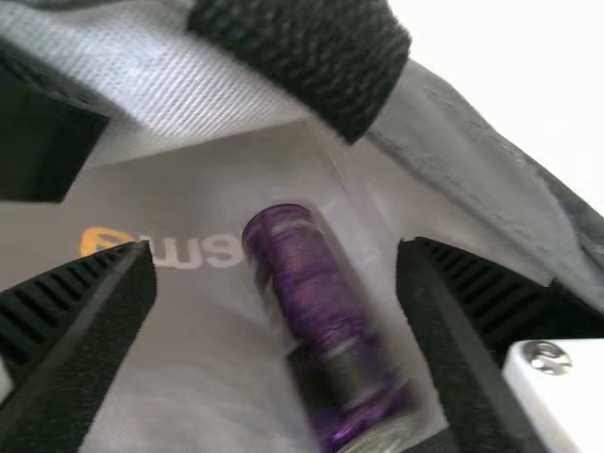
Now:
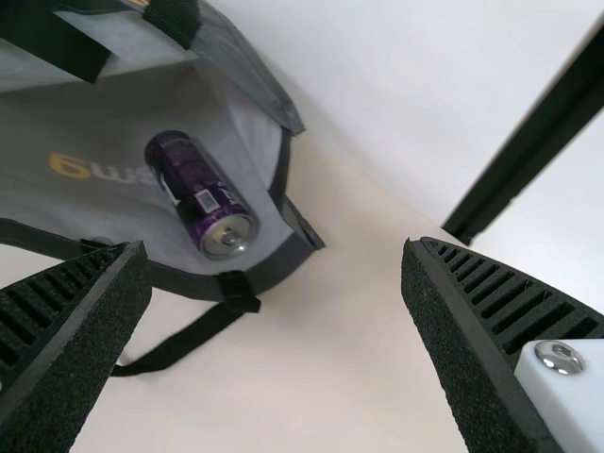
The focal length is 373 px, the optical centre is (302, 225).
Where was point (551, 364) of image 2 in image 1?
on the gripper
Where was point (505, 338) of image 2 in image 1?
on the gripper
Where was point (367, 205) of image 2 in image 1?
hidden
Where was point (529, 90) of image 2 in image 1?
out of view
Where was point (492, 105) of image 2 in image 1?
out of view
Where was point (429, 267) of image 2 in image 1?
on the gripper
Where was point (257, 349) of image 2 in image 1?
out of view
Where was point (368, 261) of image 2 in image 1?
out of view
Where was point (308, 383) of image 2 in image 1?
out of view
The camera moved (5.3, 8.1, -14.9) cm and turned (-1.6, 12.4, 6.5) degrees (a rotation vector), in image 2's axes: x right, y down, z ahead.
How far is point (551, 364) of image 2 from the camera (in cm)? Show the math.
Same point in image 1: it moves with the camera, so can't triangulate
Depth ≈ 6.0 cm
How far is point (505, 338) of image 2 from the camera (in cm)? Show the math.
Same point in image 1: it moves with the camera, so can't triangulate
Depth ≈ 7.2 cm
